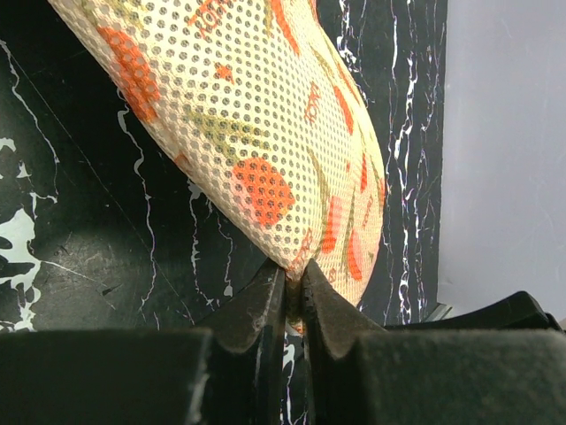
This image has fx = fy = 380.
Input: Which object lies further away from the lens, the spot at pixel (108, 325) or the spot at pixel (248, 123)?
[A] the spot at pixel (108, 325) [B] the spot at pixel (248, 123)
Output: A
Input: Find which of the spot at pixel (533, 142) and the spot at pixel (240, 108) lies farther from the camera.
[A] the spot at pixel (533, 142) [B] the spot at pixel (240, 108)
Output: A
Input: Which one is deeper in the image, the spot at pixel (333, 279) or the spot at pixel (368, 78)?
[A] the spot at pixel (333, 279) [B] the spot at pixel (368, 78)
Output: B
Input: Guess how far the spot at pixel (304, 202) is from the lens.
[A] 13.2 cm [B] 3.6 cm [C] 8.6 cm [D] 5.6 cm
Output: A
